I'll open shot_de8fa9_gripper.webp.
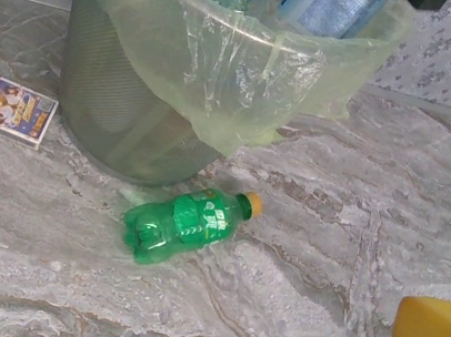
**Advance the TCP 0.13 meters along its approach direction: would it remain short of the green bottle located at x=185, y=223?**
yes

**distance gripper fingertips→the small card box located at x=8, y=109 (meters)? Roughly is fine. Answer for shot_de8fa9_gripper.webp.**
0.42 meters

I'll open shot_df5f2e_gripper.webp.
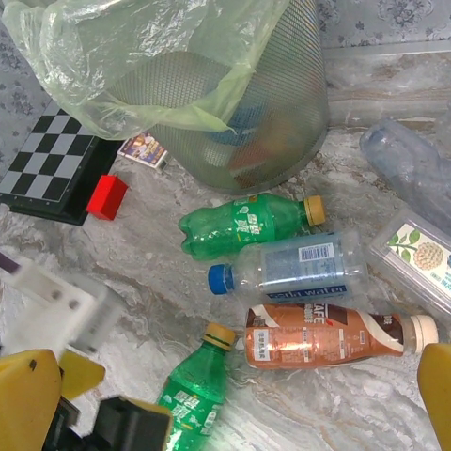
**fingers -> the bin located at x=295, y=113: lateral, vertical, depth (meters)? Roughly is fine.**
0.06 meters to the right, 0.02 meters up, 0.32 meters forward

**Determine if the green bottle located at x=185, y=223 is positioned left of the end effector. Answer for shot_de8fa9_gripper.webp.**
no

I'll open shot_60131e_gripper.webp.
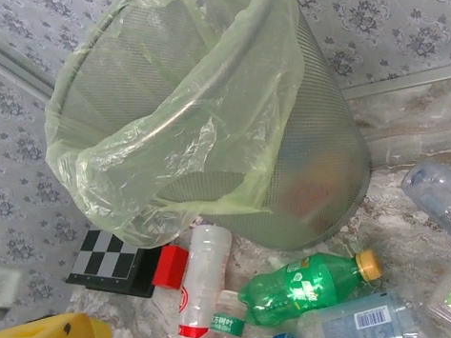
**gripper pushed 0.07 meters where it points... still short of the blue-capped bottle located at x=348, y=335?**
yes

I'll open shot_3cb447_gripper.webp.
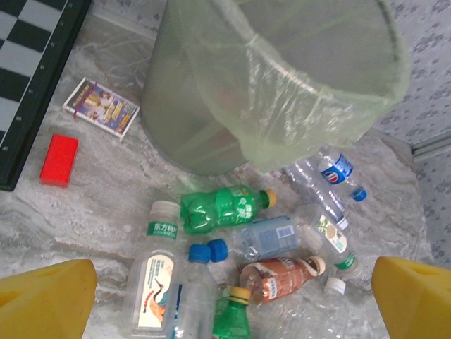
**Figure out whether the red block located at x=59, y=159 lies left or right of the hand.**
left

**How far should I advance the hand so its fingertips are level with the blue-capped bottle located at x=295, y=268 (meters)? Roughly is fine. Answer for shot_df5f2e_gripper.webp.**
0.23 meters

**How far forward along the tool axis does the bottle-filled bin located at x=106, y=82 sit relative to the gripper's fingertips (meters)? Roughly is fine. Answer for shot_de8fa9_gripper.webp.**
0.30 meters

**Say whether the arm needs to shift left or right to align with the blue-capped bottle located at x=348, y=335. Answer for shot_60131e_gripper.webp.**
right

